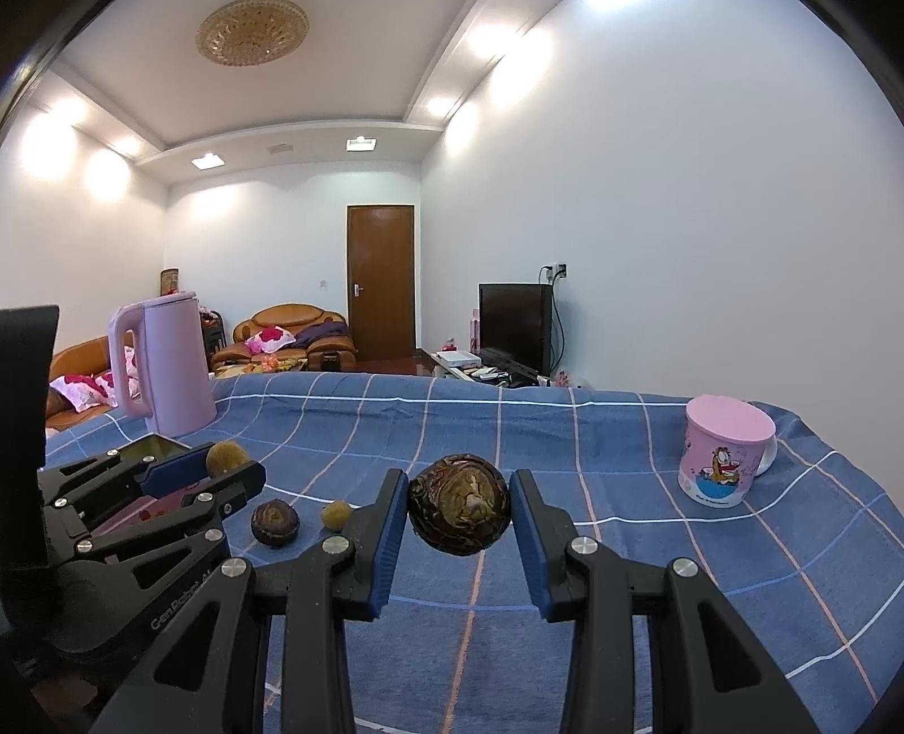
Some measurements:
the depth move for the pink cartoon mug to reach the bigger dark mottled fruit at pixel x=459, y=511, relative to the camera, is closer
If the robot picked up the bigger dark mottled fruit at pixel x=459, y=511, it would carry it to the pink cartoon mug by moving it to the right in the frame.
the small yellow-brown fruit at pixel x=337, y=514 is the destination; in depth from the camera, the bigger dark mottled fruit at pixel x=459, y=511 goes farther
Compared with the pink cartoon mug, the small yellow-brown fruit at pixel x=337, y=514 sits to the left in the photo.
